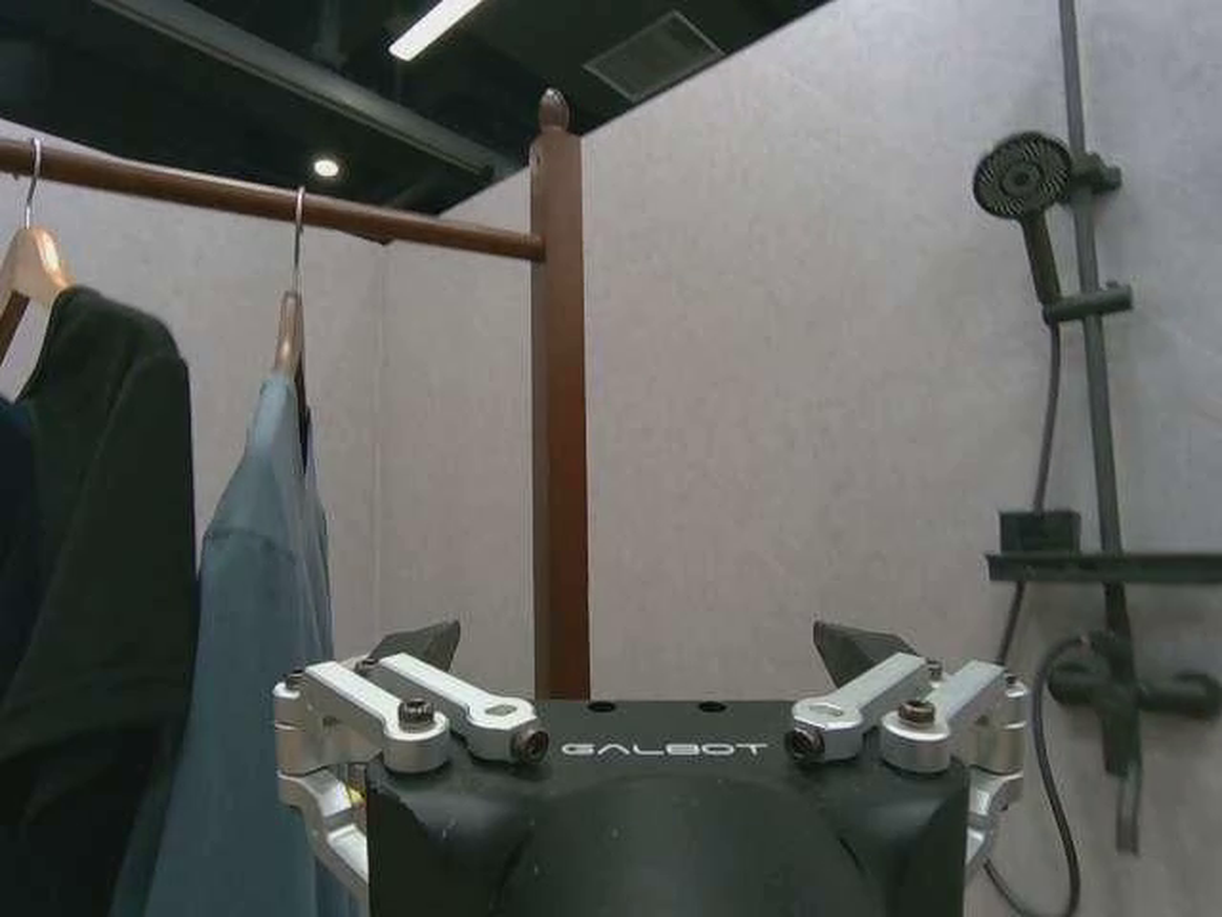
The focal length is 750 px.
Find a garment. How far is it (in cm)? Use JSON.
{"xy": [100, 692], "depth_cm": 28.8}
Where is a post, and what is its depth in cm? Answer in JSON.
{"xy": [558, 277], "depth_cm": 64.9}
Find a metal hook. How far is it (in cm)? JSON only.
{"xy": [298, 201], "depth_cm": 56.2}
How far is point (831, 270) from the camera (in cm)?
137.7
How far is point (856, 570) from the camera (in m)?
1.290
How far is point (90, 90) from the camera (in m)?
4.683
